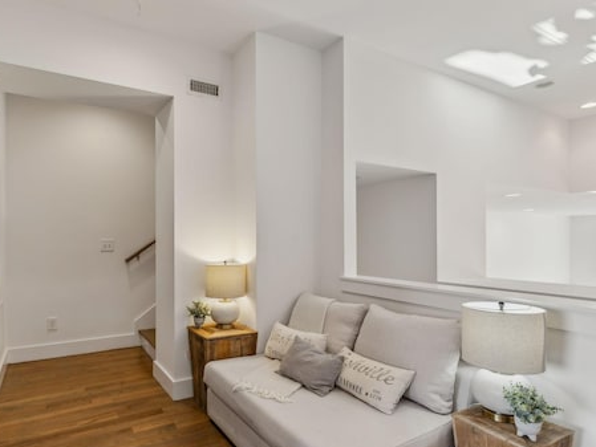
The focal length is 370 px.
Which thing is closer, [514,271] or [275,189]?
[275,189]

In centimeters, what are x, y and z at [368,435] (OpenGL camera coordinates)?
(33, -102, -176)

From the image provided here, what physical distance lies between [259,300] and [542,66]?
357 cm

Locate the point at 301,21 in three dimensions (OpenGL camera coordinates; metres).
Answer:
(0.01, 1.57, -2.98)

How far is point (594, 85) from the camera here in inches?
176

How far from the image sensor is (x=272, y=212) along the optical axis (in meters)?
3.09

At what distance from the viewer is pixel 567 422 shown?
1931 mm

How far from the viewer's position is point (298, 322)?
9.61ft

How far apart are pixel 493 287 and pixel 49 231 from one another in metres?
4.30

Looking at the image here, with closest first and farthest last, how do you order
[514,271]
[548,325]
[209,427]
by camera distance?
1. [548,325]
2. [209,427]
3. [514,271]

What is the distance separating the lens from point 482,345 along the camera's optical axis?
186 cm

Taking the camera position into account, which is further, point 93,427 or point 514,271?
point 514,271

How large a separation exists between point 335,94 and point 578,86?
9.73ft

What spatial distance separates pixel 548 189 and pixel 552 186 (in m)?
0.17

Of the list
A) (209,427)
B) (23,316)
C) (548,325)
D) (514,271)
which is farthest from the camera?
(514,271)

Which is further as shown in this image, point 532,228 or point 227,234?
point 532,228

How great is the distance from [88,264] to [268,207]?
244 cm

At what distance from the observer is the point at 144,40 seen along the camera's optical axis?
9.65 feet

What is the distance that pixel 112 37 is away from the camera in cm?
280

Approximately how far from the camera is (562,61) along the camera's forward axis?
12.7 feet

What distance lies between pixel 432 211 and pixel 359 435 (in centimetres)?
266

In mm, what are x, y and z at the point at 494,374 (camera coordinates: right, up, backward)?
(1030, -812, -2060)

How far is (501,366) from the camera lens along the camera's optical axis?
1814mm
